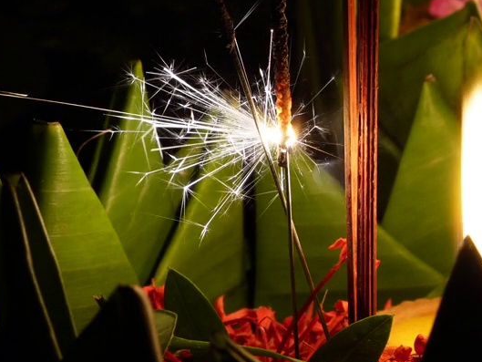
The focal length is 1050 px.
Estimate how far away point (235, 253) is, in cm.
18.6
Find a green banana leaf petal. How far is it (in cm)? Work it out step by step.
Location: (134, 178)
Opposite edges: (129, 63), (146, 281)
Size in pixels = sqrt((146 - 129)^2 + (281 - 63)^2) = 219 px
Actual size: about 3.6 cm
Depth = focal length * actual size / size in pixels = 1050 * 3.6 / 219 = 17.3 cm
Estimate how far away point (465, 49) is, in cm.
19.3
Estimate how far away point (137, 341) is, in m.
0.121
